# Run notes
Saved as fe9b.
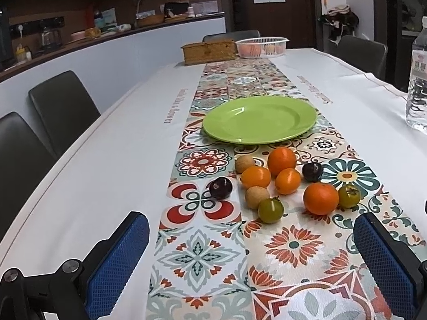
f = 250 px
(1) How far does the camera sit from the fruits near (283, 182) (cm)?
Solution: 29.6
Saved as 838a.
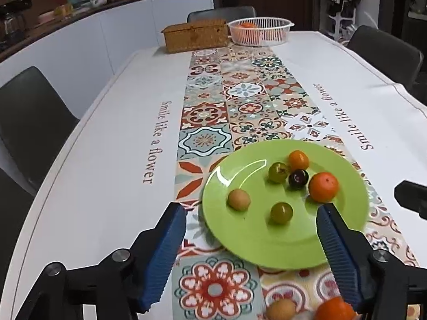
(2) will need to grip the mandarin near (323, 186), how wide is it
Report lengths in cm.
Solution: 4.1
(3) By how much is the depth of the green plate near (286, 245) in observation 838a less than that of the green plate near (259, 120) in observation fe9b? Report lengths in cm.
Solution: 23.0
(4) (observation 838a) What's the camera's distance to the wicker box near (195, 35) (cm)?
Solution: 88.6
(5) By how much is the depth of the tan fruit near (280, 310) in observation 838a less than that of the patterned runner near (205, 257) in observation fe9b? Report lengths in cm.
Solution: 3.6
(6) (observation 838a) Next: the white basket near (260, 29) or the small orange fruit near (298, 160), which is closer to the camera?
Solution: small orange fruit
